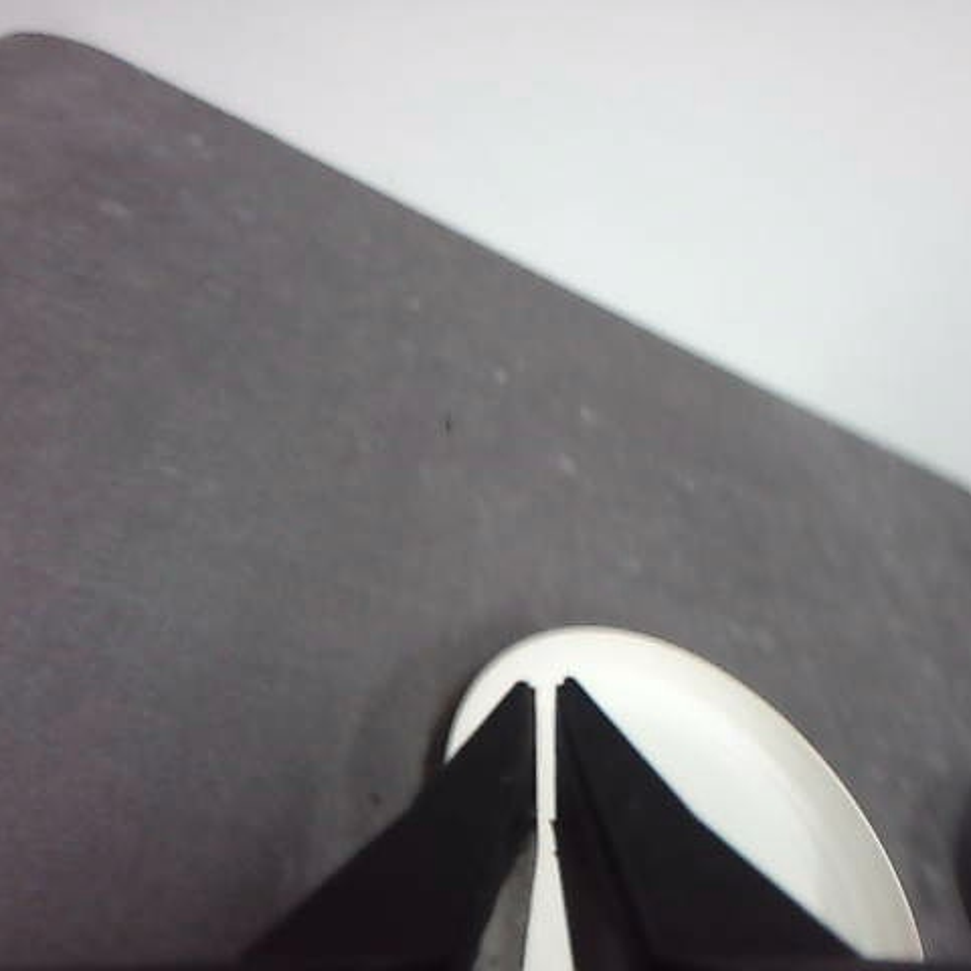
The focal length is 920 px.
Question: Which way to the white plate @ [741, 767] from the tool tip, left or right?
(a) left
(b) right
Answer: b

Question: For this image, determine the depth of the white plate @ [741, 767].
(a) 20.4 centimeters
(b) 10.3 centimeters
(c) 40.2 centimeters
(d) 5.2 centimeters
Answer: c

